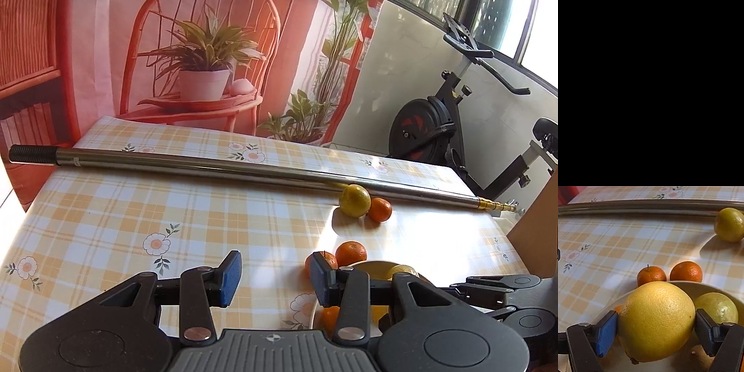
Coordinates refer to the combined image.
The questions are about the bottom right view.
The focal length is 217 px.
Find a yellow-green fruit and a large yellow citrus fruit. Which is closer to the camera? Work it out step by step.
Yellow-green fruit: at (730, 224), depth ≈ 26.4 cm
Large yellow citrus fruit: at (658, 318), depth ≈ 11.8 cm
Compare the depths: 11.8 < 26.4
Closer: large yellow citrus fruit
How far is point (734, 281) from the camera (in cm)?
24.5
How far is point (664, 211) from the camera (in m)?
0.362
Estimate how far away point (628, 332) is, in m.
0.116
